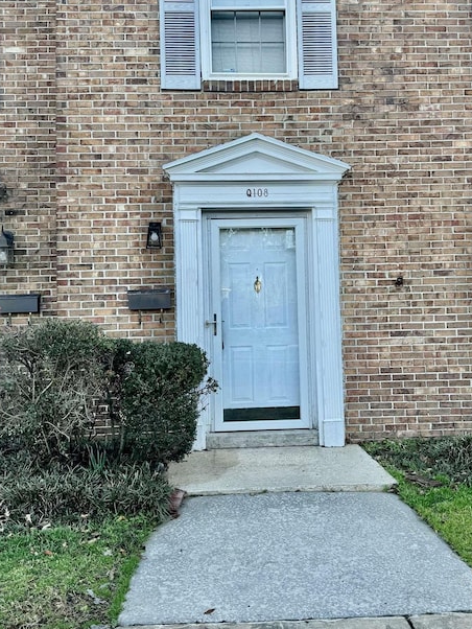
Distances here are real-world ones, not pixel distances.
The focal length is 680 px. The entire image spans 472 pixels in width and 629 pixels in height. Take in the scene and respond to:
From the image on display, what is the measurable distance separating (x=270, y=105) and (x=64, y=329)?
3.10m

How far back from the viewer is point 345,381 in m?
6.73

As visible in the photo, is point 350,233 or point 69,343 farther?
point 350,233

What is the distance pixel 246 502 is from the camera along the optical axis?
5.12 meters

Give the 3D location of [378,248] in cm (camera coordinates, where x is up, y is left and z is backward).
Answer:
(67, -143, -677)

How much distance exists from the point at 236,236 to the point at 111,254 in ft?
4.08

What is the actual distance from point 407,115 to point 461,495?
376cm

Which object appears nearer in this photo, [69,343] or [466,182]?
[69,343]

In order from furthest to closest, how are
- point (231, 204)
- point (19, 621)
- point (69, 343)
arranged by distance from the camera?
1. point (231, 204)
2. point (69, 343)
3. point (19, 621)

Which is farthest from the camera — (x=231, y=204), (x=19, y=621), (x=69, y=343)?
(x=231, y=204)

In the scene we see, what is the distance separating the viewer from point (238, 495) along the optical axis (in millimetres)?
5273

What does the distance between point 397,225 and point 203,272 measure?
2.01 meters

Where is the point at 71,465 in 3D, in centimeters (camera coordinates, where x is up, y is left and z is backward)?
(-117, 128, -542)

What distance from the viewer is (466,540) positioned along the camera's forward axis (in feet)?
13.8

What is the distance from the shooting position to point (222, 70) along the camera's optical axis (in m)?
6.84

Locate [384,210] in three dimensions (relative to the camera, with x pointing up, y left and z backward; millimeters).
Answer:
(1045, -1497, -6771)

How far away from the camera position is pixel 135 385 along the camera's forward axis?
537 centimetres

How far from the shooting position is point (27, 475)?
5209 mm

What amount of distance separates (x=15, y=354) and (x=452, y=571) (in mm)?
3395

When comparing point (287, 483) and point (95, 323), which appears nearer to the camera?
point (287, 483)

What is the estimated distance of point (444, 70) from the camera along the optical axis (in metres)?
6.78

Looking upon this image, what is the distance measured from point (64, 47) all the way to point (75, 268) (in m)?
2.18

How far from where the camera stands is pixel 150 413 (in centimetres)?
539
